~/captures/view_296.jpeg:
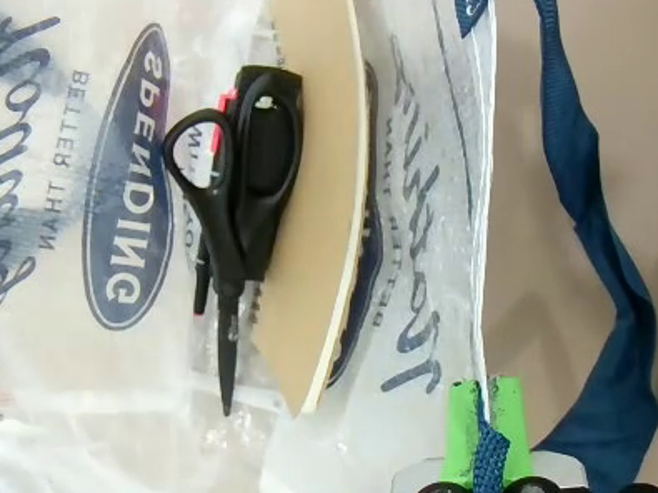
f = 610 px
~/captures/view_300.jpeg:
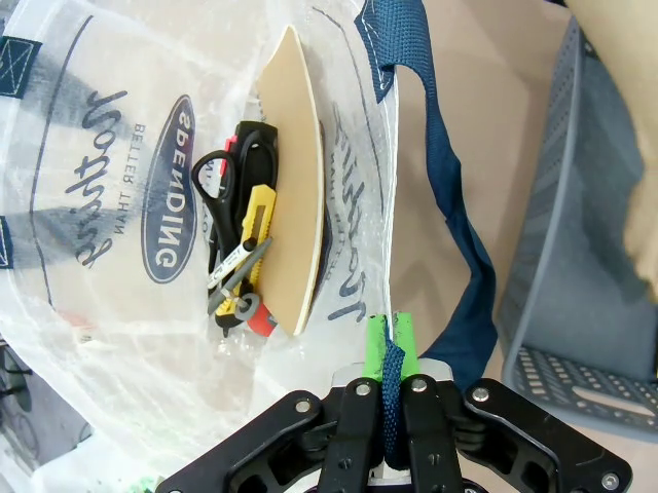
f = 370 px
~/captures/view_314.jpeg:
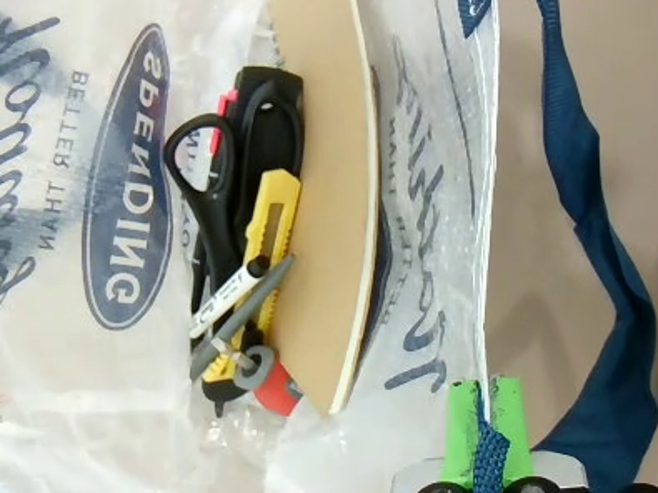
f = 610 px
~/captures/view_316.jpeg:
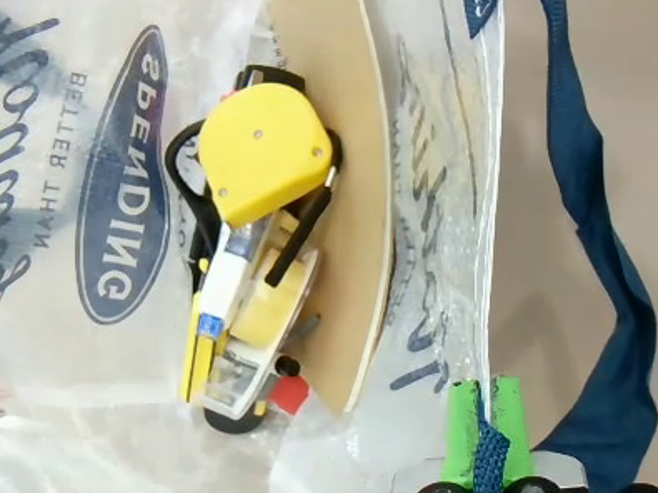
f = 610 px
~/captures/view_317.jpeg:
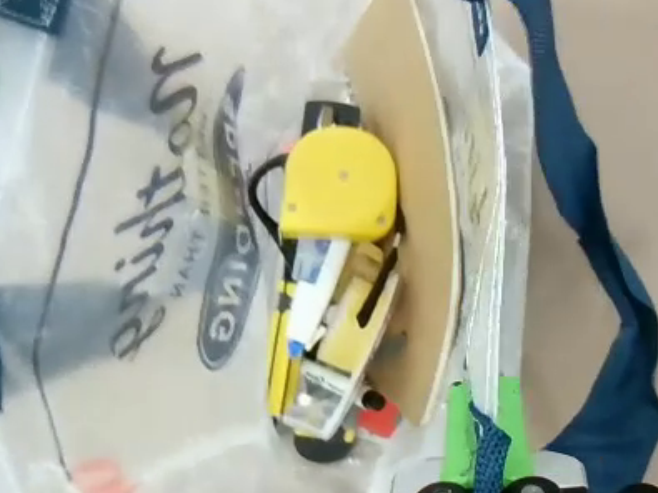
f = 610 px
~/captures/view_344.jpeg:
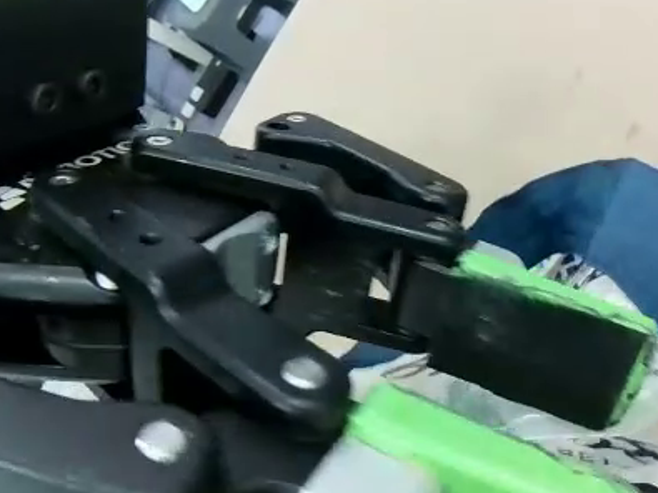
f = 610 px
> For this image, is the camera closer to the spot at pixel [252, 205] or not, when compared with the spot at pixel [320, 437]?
no
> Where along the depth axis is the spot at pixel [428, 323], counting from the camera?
130 millimeters
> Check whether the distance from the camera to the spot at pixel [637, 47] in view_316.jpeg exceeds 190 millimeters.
yes
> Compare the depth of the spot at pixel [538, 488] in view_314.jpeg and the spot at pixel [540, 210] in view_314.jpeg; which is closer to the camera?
the spot at pixel [538, 488] in view_314.jpeg
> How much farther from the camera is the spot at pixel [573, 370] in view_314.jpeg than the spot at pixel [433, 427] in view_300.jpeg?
206 millimeters
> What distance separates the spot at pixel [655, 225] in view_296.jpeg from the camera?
295 millimeters
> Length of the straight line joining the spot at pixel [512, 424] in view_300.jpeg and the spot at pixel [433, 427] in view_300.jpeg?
22 millimeters
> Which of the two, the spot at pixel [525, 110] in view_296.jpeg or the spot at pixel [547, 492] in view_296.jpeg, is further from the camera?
the spot at pixel [525, 110] in view_296.jpeg
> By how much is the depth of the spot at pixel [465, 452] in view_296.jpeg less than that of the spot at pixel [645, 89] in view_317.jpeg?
226 millimeters
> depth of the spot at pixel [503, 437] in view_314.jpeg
120 millimeters
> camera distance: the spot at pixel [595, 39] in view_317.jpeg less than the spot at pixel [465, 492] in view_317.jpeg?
no
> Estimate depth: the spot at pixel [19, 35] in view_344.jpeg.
103 millimeters
